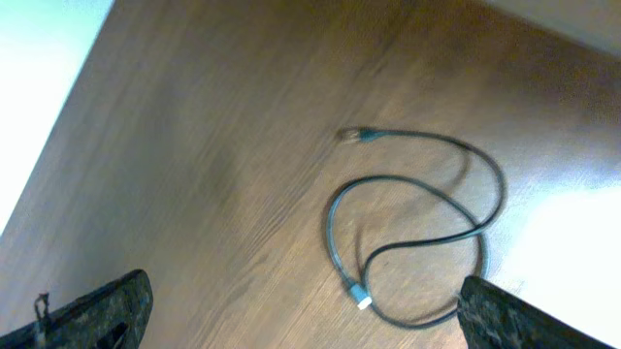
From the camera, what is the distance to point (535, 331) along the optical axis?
0.215 feet

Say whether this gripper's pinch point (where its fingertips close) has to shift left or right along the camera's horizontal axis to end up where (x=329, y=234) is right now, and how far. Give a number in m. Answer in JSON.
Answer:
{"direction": "right", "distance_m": 0.026}

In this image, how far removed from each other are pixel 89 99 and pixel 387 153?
1.520ft

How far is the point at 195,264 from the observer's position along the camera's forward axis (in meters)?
0.423

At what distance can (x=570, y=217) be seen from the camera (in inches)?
12.10

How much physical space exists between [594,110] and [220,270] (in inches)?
17.75

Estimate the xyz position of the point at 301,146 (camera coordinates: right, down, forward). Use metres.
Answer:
(-0.008, -0.033, 0.388)

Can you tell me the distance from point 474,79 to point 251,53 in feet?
0.888

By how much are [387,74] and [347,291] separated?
25.6cm

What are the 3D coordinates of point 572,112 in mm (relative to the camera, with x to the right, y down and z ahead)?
(264, -61, 311)

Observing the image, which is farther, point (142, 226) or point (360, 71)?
point (142, 226)

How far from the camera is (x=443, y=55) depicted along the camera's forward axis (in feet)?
1.138

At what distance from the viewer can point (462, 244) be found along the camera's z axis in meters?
0.333

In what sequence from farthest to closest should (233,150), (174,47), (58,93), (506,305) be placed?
1. (58,93)
2. (174,47)
3. (233,150)
4. (506,305)

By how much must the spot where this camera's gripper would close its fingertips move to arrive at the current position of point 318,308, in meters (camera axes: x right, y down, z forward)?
(0.013, 0.125, 0.279)

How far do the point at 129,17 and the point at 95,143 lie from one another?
20.0 centimetres

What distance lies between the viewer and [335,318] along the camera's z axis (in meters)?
0.367

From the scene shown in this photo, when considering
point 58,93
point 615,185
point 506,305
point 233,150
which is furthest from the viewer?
point 58,93

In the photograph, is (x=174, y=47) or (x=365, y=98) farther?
(x=174, y=47)

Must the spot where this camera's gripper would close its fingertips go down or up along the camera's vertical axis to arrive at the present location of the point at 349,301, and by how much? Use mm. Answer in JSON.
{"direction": "down", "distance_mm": 112}

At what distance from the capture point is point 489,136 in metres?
0.331

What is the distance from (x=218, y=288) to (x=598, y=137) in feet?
1.488

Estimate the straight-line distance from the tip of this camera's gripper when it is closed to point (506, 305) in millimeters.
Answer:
52

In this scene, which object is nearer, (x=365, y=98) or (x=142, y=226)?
(x=365, y=98)

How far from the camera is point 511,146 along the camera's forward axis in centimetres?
32.5

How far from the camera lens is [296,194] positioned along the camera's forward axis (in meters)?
0.387

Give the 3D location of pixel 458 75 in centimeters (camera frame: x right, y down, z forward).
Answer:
(16.4, -10.8, 34.2)
